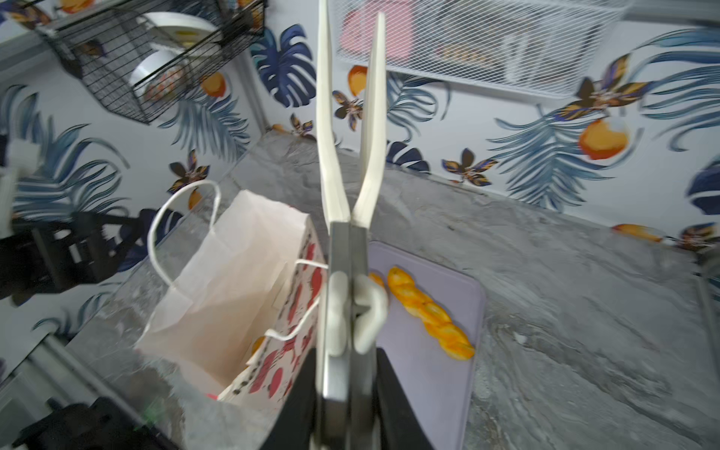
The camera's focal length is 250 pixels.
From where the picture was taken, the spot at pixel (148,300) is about twenty-two inches away.
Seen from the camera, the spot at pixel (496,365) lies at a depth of eighteen inches.
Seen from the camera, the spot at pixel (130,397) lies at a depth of eighteen inches.
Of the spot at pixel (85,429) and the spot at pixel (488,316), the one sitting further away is the spot at pixel (488,316).
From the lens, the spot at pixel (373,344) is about three inches away.
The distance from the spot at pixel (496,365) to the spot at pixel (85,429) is twenty-five inches.
